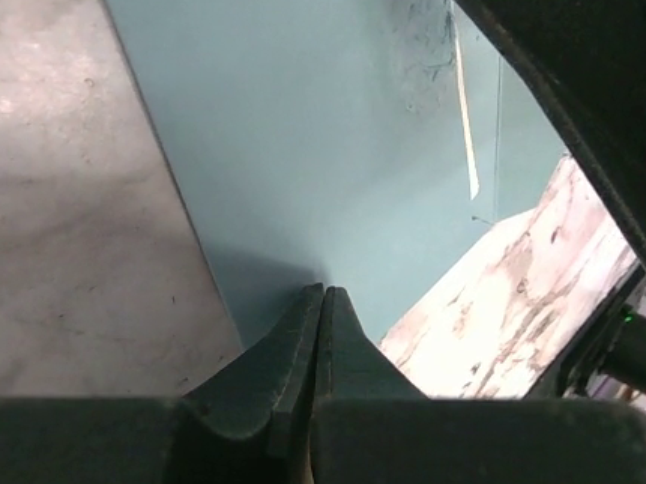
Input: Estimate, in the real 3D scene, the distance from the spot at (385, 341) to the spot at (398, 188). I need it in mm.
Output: ~60 millimetres
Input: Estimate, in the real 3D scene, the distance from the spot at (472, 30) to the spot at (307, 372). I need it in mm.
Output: ~110 millimetres
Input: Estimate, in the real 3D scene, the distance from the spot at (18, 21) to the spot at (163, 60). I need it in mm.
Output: ~23 millimetres
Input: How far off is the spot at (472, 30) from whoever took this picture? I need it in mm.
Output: ~157 millimetres
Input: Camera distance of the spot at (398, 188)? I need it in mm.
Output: ~162 millimetres
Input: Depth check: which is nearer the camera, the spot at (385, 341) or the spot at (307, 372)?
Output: the spot at (307, 372)
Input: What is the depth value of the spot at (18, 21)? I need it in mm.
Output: ~77 millimetres
